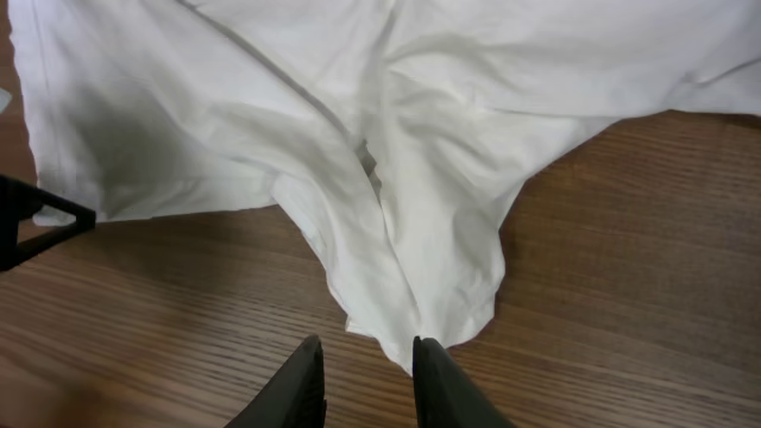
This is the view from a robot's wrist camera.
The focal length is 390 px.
Question: Is the fingertip distance to the white fabric at pixel [212, 105] shorter than 60 cm?
Answer: yes

